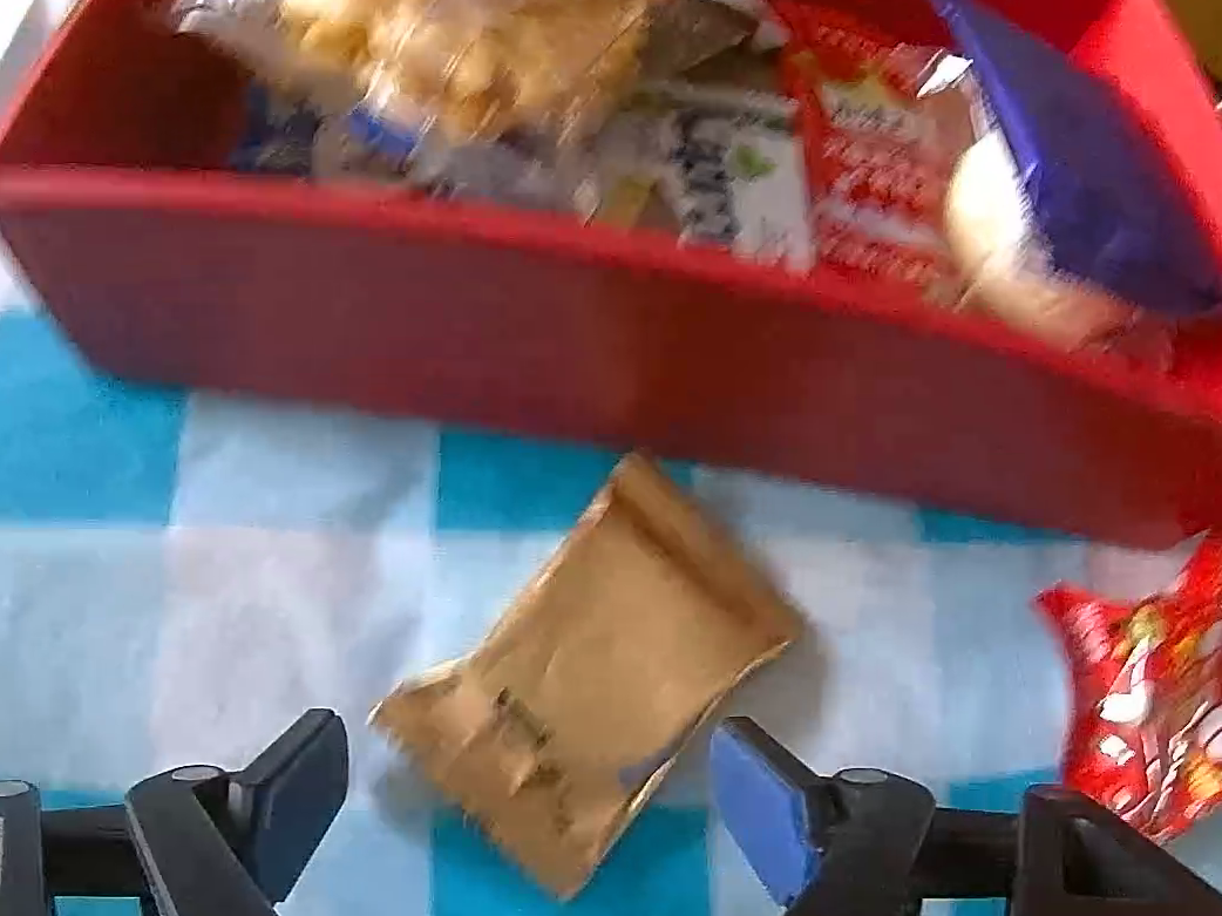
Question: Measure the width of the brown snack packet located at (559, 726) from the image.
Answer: Probably around 4.0 cm.

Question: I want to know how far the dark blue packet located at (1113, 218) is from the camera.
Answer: The camera is 14.8 cm from the dark blue packet located at (1113, 218).

